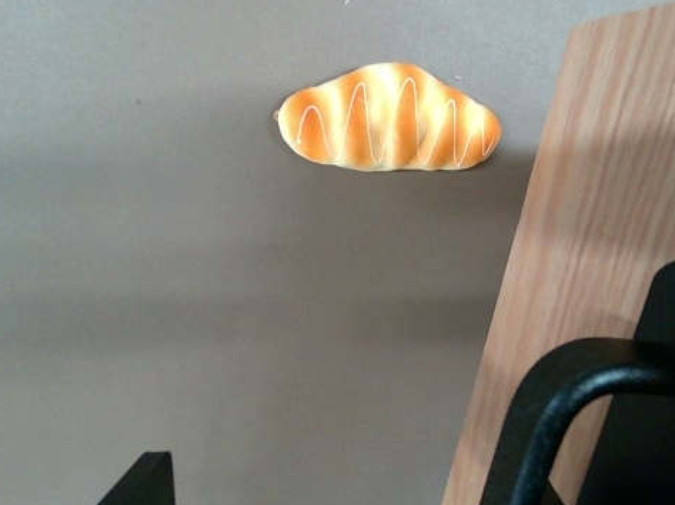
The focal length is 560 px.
### In the actual world, the slim black bar handle near (555,434) is how far from point (184,435)? Report lengths in inches.
13.2 inches

### Does the slim black bar handle near (555,434) appear deeper in the image than the striped bread roll near (388,119)? True or false?
false

### Measure the straight-line distance from the striped bread roll near (388,119) to point (14,328). Report lengths in inches.
10.5 inches

